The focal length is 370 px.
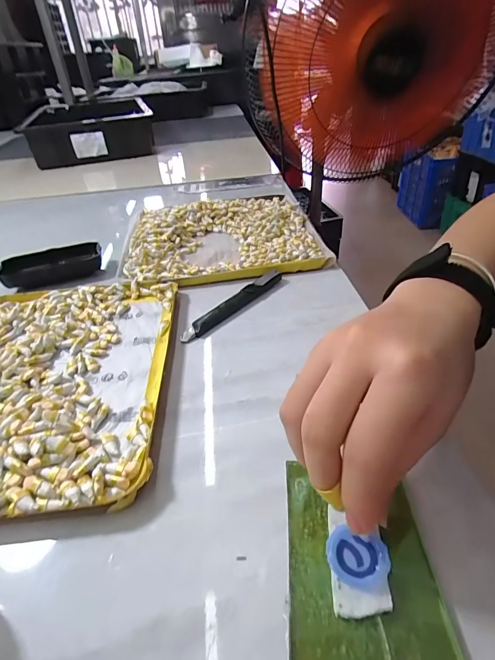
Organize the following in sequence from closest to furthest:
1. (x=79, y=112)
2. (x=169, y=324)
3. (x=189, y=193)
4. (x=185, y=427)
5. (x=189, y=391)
(x=185, y=427) → (x=189, y=391) → (x=169, y=324) → (x=189, y=193) → (x=79, y=112)

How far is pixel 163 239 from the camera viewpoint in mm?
464

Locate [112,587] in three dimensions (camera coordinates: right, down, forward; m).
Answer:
(-0.065, 0.124, 0.179)

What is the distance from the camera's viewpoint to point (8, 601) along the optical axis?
17.6 centimetres

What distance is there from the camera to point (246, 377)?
0.284 meters

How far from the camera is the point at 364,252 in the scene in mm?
1944

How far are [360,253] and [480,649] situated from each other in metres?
1.942

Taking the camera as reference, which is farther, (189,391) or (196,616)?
(189,391)

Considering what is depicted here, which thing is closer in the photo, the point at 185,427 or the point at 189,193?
the point at 185,427

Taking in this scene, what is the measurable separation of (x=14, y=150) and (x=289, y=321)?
113.2cm

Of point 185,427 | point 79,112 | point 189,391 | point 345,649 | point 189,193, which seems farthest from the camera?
point 79,112

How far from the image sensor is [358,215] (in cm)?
181.8

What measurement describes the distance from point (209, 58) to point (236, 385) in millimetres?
2550

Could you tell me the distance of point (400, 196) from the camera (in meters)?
2.186

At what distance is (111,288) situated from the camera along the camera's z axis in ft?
1.255

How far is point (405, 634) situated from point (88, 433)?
0.661 ft

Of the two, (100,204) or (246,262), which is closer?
(246,262)

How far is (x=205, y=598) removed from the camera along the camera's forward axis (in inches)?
6.77

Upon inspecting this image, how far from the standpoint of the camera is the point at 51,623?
0.169 metres

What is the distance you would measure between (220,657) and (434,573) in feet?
0.338

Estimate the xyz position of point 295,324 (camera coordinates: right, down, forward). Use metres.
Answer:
(0.044, -0.005, 0.335)

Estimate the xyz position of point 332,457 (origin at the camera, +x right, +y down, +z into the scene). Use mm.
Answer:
(36, 54, 156)

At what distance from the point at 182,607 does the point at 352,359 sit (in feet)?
0.449
